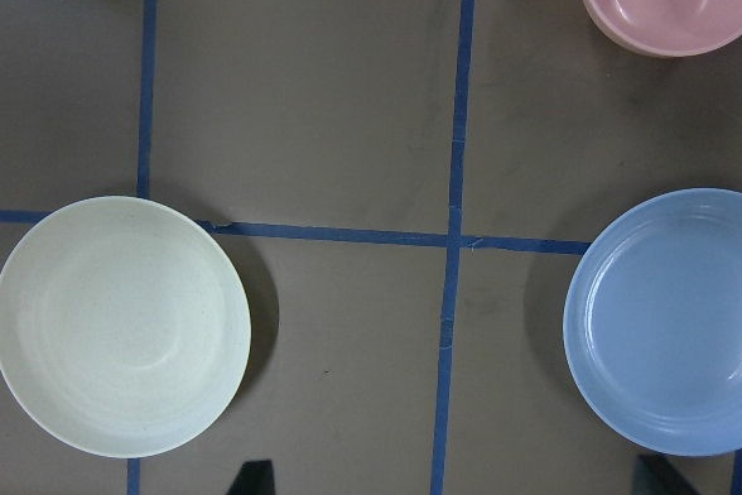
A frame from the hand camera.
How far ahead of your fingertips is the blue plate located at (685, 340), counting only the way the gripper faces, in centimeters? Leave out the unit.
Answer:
29.3
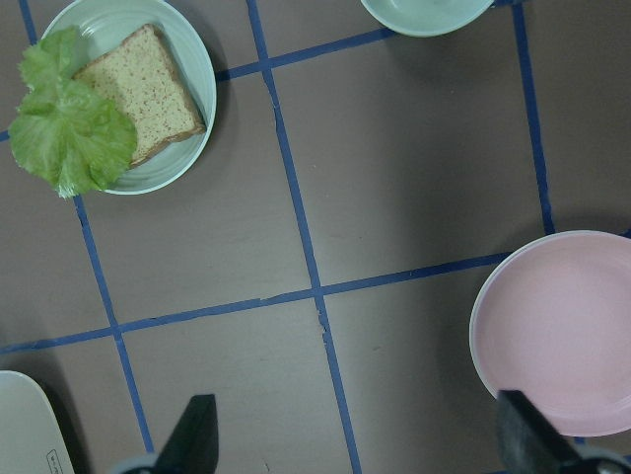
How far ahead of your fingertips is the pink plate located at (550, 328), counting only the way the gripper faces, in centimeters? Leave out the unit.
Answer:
29.7
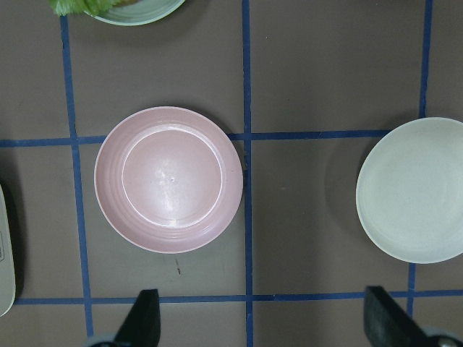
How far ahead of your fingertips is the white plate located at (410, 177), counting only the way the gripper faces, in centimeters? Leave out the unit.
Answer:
31.9
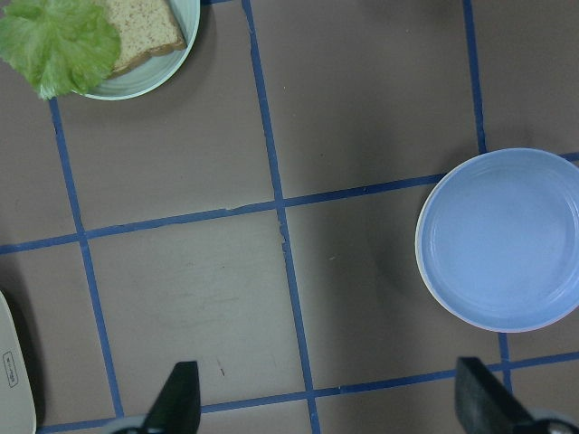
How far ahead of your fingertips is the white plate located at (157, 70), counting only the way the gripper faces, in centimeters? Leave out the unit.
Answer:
33.9
